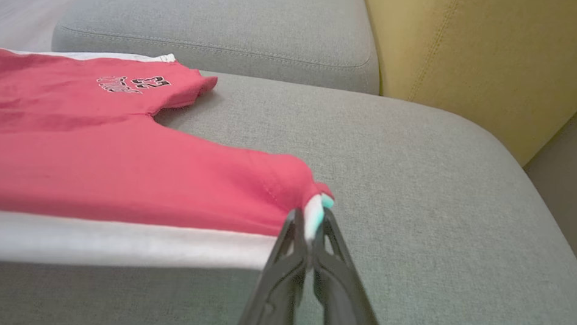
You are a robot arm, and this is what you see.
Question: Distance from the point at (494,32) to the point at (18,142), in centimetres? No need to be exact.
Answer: about 50 centimetres

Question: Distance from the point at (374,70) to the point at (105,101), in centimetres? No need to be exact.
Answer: about 42 centimetres

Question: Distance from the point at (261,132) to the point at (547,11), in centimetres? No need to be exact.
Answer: about 38 centimetres

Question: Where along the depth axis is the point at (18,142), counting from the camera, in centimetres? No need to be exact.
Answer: about 20 centimetres

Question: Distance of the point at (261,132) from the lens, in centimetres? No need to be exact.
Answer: about 28 centimetres

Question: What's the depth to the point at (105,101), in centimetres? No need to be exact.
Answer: about 26 centimetres

